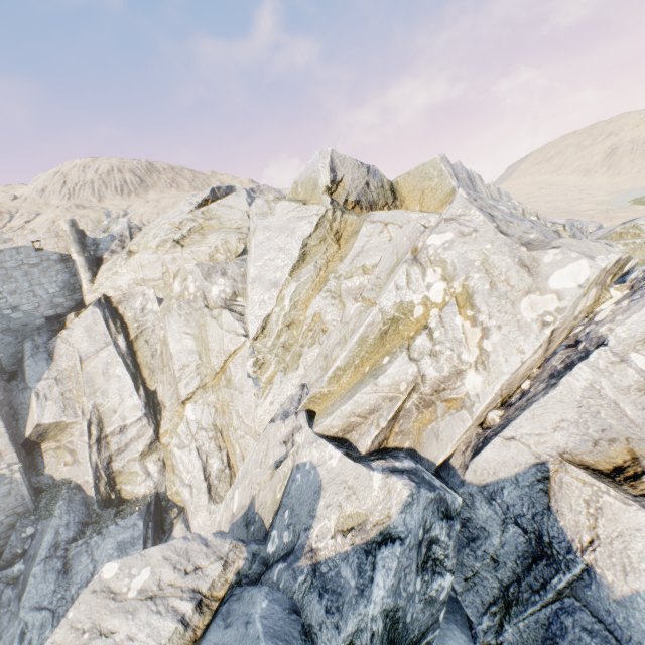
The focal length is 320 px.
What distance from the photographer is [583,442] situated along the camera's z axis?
5.30 metres

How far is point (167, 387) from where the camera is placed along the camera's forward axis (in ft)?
64.1

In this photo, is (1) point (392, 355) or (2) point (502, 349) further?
(1) point (392, 355)

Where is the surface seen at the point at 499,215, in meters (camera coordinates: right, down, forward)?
(5.15, -3.13, 9.39)

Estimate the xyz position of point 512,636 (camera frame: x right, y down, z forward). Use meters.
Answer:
(2.90, 4.79, 4.92)

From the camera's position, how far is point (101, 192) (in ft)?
246

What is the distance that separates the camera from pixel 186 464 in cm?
1608

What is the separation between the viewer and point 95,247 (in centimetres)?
2492

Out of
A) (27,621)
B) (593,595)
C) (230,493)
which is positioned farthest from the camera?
(27,621)

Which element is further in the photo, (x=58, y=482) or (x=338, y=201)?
(x=58, y=482)

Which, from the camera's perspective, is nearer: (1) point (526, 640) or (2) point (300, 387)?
(1) point (526, 640)

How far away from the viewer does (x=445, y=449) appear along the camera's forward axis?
22.5ft

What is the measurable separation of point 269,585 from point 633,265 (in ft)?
38.1

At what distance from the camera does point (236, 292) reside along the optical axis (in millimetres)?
17344

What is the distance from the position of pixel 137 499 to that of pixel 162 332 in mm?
9796

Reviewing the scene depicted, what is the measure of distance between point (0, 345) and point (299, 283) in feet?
70.9

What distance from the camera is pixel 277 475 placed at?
9188 mm

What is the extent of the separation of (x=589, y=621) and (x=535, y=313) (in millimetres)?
4723

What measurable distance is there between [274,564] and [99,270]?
24.7 m

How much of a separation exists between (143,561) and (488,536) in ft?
25.1

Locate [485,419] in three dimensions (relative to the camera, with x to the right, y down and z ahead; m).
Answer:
(3.54, 2.11, 7.01)

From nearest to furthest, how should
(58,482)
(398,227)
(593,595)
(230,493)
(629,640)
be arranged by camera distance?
(629,640) → (593,595) → (230,493) → (398,227) → (58,482)

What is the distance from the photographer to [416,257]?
30.1 ft
